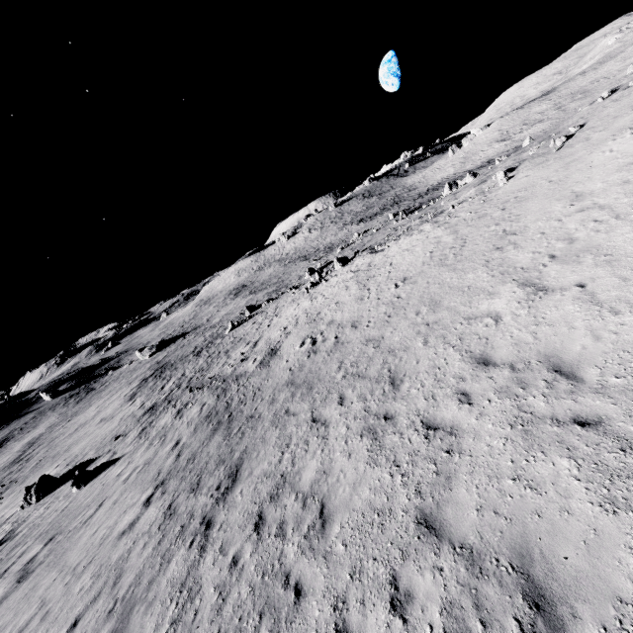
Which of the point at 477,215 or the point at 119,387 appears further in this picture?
the point at 119,387

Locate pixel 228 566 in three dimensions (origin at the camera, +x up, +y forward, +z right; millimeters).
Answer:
(-5693, 7215, -1995)

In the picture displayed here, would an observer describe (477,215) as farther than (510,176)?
No

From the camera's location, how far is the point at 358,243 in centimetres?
5019

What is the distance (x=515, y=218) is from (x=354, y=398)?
400 inches

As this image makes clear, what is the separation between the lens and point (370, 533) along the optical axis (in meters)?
5.96

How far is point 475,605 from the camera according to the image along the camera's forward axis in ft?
13.9

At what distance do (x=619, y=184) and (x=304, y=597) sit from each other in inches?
556

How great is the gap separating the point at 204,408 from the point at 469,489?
606 inches

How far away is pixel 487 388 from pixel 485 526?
3.04 m

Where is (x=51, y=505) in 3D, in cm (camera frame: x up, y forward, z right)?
(-1099, 1836, -1535)

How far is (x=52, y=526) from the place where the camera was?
15.3 meters

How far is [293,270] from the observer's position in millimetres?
67625

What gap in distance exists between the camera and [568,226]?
10.2 metres

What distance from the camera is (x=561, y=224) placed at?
34.6ft

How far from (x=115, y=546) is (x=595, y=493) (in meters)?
13.2

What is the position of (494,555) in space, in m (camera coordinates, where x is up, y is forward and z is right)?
(-3.46, 4.58, 2.57)

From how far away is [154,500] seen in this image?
460 inches

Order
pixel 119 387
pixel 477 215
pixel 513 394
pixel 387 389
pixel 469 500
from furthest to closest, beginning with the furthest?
pixel 119 387 > pixel 477 215 > pixel 387 389 > pixel 513 394 > pixel 469 500

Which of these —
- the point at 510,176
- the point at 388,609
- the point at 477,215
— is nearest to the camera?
the point at 388,609

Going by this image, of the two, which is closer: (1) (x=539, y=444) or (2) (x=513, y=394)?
(1) (x=539, y=444)

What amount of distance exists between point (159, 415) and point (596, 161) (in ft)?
90.0

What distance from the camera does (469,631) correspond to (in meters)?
4.07
